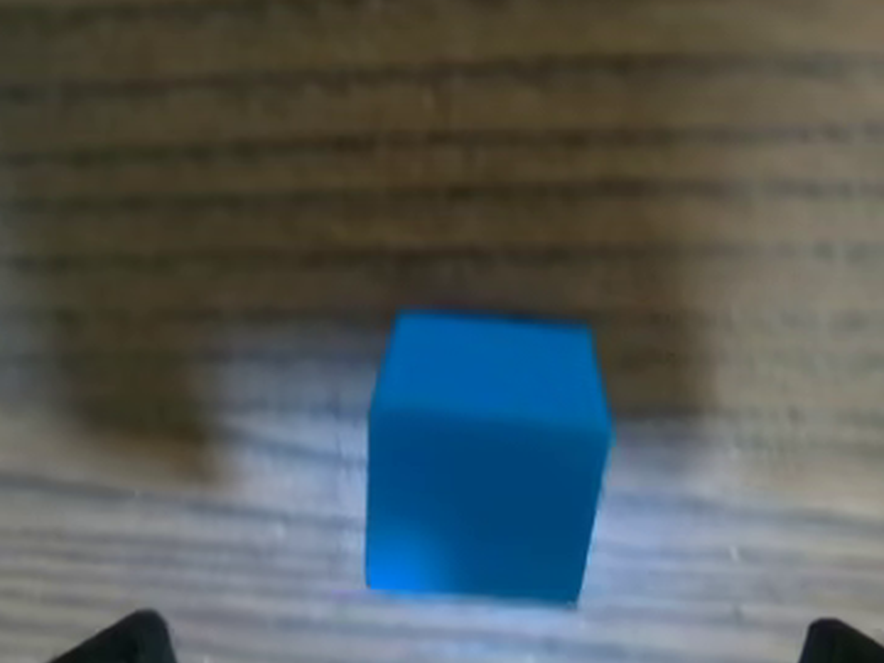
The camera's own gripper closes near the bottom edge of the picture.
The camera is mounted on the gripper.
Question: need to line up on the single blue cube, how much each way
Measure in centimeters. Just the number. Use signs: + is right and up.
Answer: 0.0, 2.3

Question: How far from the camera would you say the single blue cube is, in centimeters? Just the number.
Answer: 9.1

